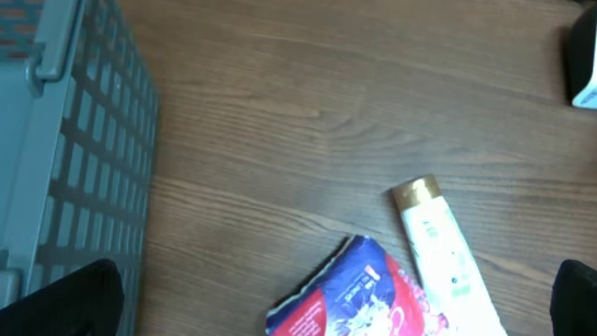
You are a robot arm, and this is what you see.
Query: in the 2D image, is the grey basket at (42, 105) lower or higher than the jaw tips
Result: higher
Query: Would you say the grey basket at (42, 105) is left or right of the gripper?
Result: left
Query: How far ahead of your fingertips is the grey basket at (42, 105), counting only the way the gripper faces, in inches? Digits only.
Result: 4.8
